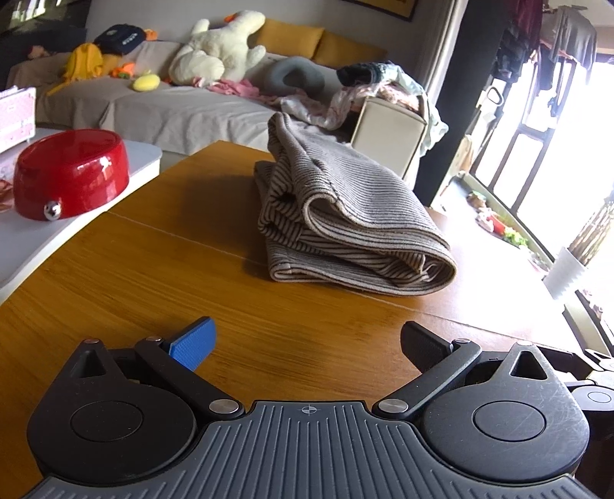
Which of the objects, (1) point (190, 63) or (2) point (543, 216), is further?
(2) point (543, 216)

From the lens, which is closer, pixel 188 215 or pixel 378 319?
pixel 378 319

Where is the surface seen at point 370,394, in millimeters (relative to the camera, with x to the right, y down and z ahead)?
(37, 83, 152)

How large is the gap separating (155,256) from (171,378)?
0.470 feet

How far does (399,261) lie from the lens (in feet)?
0.741

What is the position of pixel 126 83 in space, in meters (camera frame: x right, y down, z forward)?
(-0.968, -0.906, 1.097)

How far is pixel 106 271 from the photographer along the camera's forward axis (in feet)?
0.532

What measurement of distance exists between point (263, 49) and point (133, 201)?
56.99 inches

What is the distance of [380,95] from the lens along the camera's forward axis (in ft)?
3.035

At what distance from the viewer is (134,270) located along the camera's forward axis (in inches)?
6.79

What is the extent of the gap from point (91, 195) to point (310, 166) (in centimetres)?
39.5

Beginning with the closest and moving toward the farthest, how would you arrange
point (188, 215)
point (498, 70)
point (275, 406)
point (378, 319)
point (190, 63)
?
1. point (275, 406)
2. point (378, 319)
3. point (188, 215)
4. point (190, 63)
5. point (498, 70)

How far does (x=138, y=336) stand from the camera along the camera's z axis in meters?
0.137

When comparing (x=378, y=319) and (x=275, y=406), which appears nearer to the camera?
(x=275, y=406)

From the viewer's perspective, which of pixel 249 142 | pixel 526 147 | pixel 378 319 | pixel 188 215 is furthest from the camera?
pixel 526 147

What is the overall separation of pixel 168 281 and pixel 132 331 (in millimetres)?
46

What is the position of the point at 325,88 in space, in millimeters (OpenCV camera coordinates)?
(95, -866, 1329)

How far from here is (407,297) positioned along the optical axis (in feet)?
0.776

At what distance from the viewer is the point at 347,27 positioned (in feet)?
4.462

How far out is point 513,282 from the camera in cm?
33.5

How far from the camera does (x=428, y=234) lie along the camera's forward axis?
222 millimetres

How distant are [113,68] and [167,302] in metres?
2.031

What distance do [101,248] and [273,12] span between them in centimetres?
193.0
